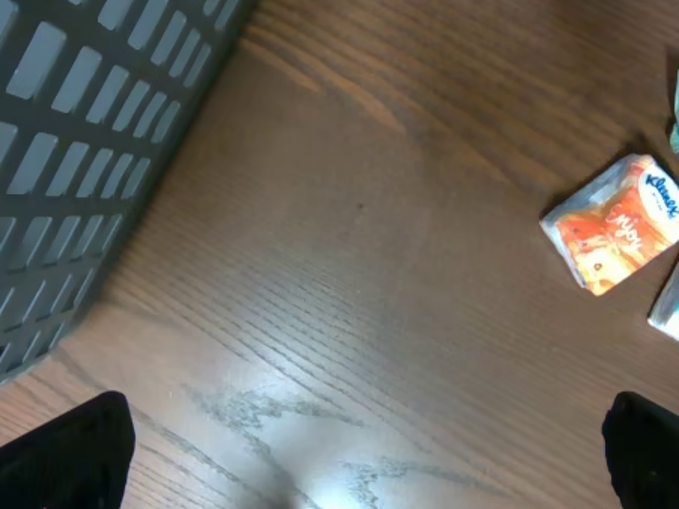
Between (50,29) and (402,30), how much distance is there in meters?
0.214

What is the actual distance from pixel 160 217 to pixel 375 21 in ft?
0.630

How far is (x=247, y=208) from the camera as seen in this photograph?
32.7 cm

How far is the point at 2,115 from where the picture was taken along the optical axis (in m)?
0.161

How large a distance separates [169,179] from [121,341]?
0.115 m

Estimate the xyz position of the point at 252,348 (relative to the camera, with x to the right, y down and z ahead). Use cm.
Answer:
(-5.8, 6.3, 33.0)

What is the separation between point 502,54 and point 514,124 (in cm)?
4.5

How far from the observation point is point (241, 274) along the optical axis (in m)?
0.329

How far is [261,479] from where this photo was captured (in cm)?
33.2

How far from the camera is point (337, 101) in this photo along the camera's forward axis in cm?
31.8

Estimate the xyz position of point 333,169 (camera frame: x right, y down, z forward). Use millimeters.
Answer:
(-4, -55, 320)

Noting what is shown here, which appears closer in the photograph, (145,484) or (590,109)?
(590,109)

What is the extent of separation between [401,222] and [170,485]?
0.781 feet

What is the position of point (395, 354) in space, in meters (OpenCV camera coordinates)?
(0.037, 0.065, 0.319)

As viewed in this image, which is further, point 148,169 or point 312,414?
point 312,414

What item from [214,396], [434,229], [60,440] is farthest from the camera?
[214,396]

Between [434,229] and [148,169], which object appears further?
[434,229]

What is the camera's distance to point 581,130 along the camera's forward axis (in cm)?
30.1

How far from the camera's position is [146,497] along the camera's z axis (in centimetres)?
34.2

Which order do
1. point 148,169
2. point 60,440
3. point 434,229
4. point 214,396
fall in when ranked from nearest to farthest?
point 60,440, point 148,169, point 434,229, point 214,396

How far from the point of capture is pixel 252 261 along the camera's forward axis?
0.328 meters

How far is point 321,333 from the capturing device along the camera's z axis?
1.064 ft

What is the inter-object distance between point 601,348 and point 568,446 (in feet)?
0.219
